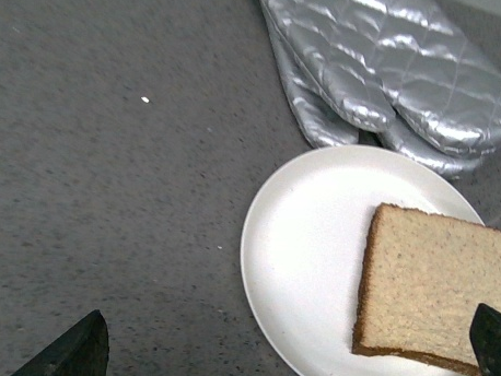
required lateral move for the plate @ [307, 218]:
right
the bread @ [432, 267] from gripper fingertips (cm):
21.9
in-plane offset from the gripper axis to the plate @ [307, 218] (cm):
right 3.6 / down 7.3
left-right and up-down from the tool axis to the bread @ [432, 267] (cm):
right 11.5 / down 9.1
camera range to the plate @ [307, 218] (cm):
31.1
